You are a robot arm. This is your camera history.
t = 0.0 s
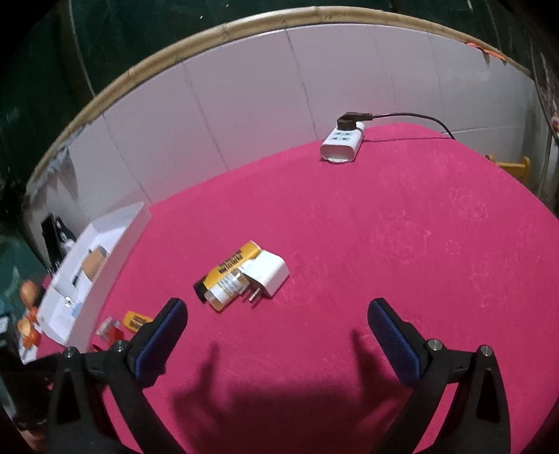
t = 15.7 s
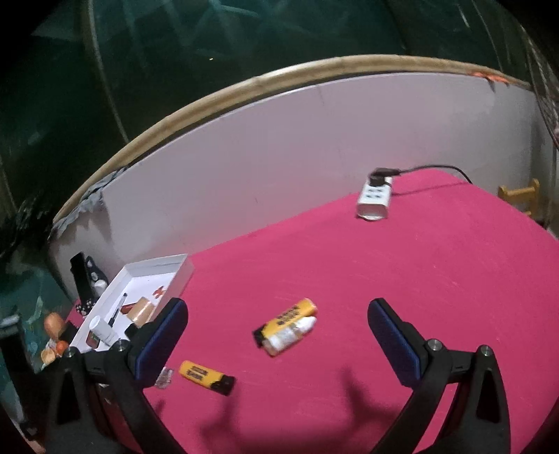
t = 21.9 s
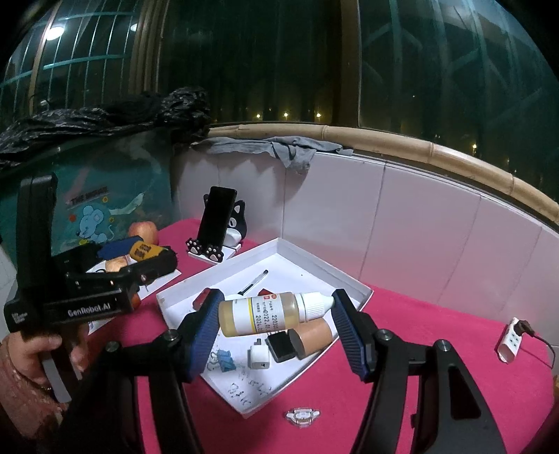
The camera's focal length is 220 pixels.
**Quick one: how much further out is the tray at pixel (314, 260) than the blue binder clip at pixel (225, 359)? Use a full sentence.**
The additional distance from the camera to the tray at pixel (314, 260), beyond the blue binder clip at pixel (225, 359), is 18.1 centimetres.

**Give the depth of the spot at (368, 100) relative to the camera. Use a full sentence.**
Seen from the camera, the spot at (368, 100) lies at a depth of 41.9 centimetres.

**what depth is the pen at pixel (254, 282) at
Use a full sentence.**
From the lens, the pen at pixel (254, 282) is about 42.0 centimetres away.

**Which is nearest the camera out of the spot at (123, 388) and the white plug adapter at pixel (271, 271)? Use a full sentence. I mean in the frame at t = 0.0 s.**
Depth-wise, of the spot at (123, 388) and the white plug adapter at pixel (271, 271), the nearer is the spot at (123, 388).

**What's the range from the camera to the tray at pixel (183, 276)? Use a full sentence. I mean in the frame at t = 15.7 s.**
The tray at pixel (183, 276) is at a depth of 37.4 centimetres.

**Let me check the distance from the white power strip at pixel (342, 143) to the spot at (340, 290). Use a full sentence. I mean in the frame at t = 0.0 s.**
A string stretched from the white power strip at pixel (342, 143) to the spot at (340, 290) would measure 22.9 centimetres.

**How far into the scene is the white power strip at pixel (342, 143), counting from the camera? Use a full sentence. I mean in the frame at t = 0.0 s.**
The camera is separated from the white power strip at pixel (342, 143) by 29.4 centimetres.

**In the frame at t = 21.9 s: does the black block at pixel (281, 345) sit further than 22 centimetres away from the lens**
Yes

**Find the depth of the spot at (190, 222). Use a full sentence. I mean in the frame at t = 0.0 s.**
Measured from the camera, the spot at (190, 222) is 31.5 centimetres away.

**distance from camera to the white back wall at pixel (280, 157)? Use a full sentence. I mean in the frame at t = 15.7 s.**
In camera coordinates, the white back wall at pixel (280, 157) has a depth of 39.7 centimetres.

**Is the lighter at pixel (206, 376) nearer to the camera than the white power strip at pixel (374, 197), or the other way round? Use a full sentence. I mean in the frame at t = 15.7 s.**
Of the white power strip at pixel (374, 197) and the lighter at pixel (206, 376), the lower depth value goes to the lighter.

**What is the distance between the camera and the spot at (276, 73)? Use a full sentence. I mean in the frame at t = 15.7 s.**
The camera sees the spot at (276, 73) at a depth of 35.2 centimetres.

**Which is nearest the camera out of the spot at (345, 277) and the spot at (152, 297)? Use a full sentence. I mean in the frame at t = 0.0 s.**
Comparing the spot at (345, 277) and the spot at (152, 297), the smaller distance from the camera belongs to the spot at (345, 277).

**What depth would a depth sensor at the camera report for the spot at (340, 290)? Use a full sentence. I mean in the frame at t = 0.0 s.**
The depth of the spot at (340, 290) is 16.7 centimetres.

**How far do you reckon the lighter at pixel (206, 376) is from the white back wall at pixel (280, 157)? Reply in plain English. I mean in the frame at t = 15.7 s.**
Straight-line distance, the lighter at pixel (206, 376) to the white back wall at pixel (280, 157): 38.0 centimetres.

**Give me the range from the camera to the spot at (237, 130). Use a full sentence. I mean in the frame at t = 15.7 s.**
The photo places the spot at (237, 130) at a depth of 36.6 centimetres.

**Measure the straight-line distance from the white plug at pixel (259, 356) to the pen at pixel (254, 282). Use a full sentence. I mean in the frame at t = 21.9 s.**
The estimated distance from the pen at pixel (254, 282) to the white plug at pixel (259, 356) is 17.8 centimetres.

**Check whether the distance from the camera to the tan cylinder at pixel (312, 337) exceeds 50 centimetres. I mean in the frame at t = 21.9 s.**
No

